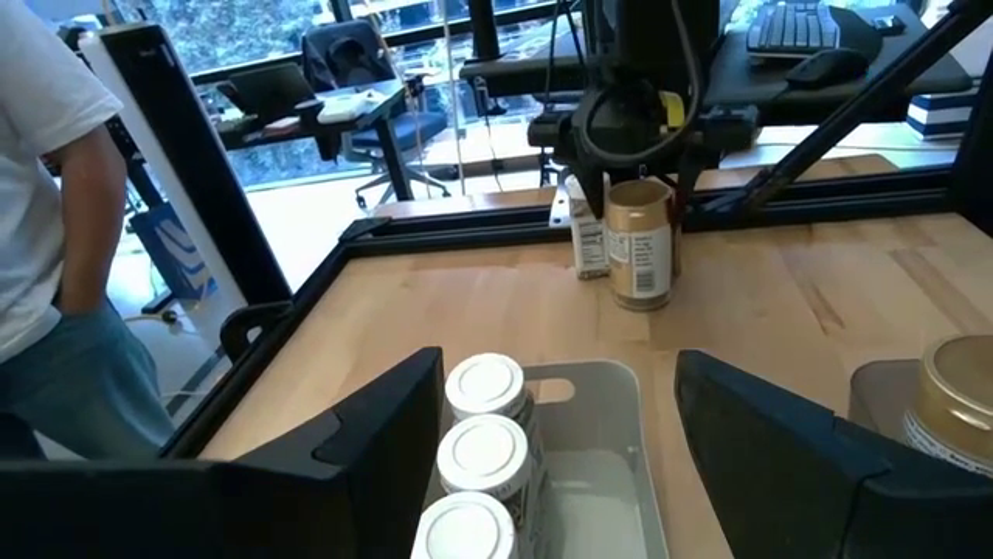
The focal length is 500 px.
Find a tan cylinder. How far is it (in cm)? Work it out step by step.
Location: (640, 199)
Endpoints: (638, 180), (642, 309)
Apparent span = √((642 − 638)² + (309 − 180)²) = 129 px
Actual span ≈ 12.0 cm
Distance from the camera = focal length × actual span ÷ apparent span = 500 × 12.0 ÷ 129 = 46.5 cm
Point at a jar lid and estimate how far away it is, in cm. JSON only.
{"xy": [484, 385], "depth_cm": 27.8}
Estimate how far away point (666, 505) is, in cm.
31.9
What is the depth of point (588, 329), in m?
0.48
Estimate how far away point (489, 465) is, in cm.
23.5
